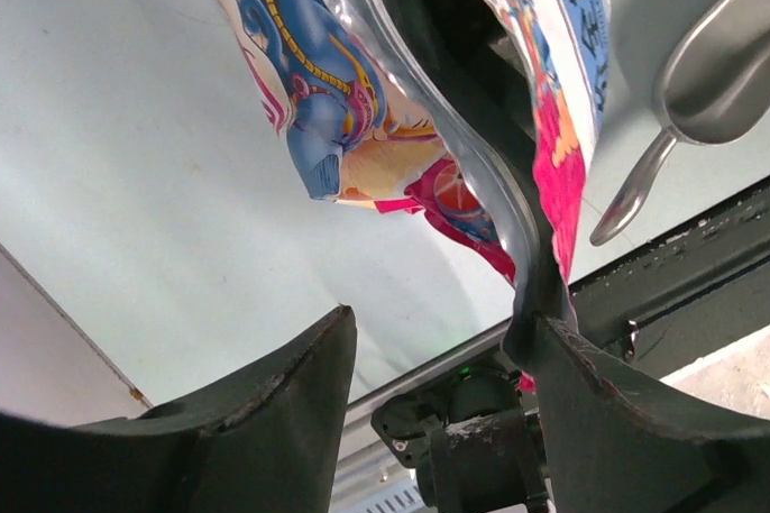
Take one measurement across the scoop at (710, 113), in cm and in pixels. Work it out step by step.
Real size ~ 7.1 cm
Endpoints: (658, 79), (742, 135)
Size in the image = sqrt((742 - 658)**2 + (135 - 79)**2) = 101 px
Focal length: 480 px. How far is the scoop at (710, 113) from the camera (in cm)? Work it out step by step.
Depth = focal length * real size / size in the image = 480 * 7.1 / 101 = 33.7 cm
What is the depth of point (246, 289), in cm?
40.1
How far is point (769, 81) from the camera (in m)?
0.336
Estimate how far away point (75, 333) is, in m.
0.413
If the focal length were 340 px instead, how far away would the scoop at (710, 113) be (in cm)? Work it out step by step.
Depth = focal length * real size / size in the image = 340 * 7.1 / 101 = 23.9 cm
